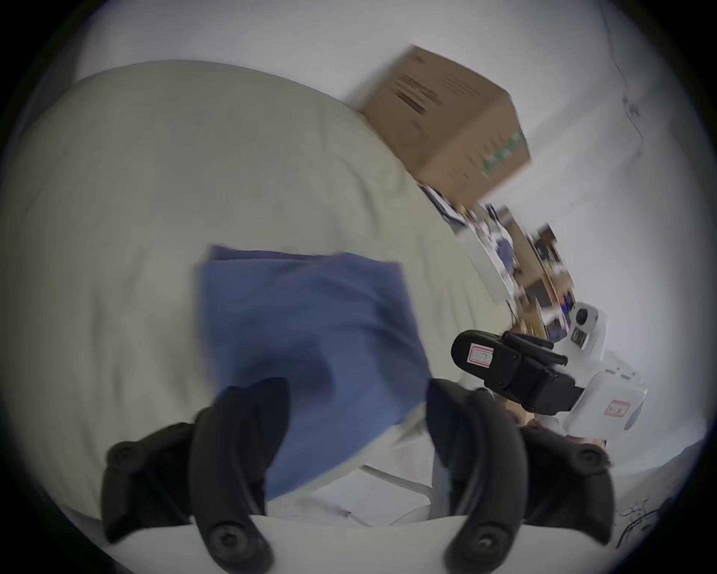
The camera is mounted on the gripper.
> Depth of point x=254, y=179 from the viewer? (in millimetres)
Its depth is about 235 mm.
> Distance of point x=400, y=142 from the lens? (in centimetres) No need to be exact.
It's about 72 cm away.
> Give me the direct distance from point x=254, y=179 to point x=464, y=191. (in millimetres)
That's roughly 937 mm.
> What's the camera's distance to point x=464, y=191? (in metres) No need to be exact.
It's 0.85 m away.
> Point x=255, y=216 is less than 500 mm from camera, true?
Yes.
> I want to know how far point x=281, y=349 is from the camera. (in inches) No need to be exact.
Around 7 in.
